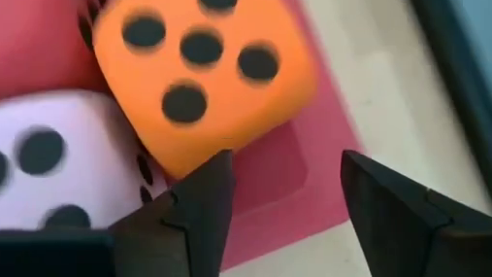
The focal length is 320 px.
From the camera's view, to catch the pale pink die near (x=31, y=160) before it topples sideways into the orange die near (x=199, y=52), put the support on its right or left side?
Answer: Right
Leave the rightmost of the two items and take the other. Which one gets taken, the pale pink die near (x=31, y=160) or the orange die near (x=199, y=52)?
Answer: The pale pink die
